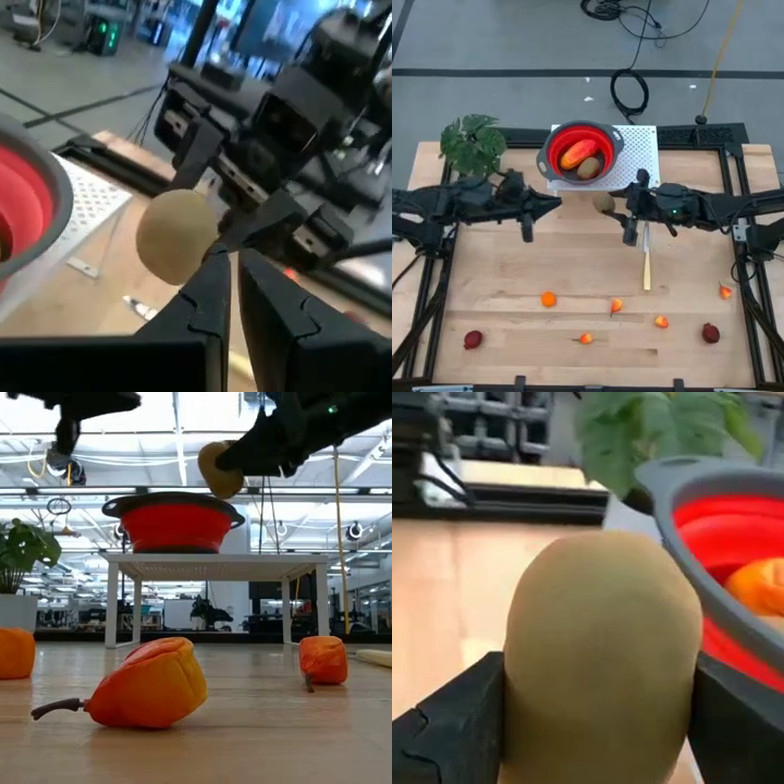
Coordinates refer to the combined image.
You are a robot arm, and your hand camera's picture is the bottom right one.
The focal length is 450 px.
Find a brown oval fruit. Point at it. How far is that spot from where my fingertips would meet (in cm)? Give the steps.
Where the fingertips would meet: at (590, 668), depth ≈ 10.9 cm
Brown oval fruit: at (601, 680), depth ≈ 8.5 cm
Forward = object depth - fingertip depth = 8.5 - 10.9 = -2.4 cm
Right of the fingertips ≈ 0.0 cm
Down from the fingertips ≈ -0.2 cm
Straight-line distance = √(forward² + right² + down²) = √((-2.4)² + 0.0² + (-0.2)²) = 2.4 cm
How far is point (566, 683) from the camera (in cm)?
8.6
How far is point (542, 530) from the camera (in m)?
0.596
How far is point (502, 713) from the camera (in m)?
0.093
